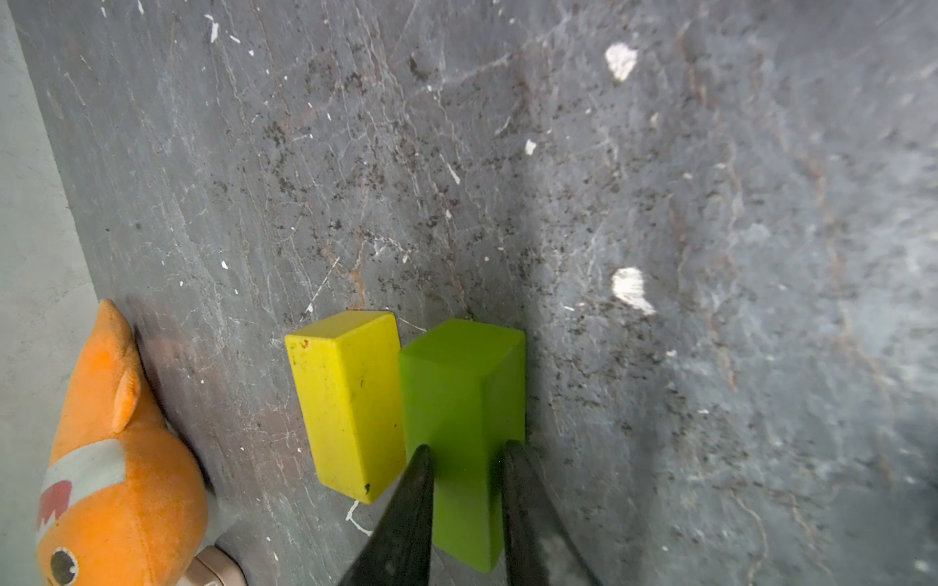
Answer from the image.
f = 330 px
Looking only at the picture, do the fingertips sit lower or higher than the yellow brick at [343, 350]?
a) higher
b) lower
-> b) lower
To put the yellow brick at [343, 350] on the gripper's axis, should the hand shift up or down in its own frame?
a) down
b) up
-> b) up
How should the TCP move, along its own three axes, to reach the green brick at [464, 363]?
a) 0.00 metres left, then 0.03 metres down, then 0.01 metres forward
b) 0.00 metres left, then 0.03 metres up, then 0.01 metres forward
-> b) 0.00 metres left, then 0.03 metres up, then 0.01 metres forward
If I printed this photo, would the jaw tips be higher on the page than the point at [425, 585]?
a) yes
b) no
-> a) yes
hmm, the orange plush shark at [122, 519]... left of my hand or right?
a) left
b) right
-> a) left
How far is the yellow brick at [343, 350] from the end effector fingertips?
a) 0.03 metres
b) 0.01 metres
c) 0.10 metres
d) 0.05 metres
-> d) 0.05 metres
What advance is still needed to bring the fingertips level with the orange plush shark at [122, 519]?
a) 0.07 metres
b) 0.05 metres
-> a) 0.07 metres
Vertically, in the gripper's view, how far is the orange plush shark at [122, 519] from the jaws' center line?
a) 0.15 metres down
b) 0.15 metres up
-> a) 0.15 metres down
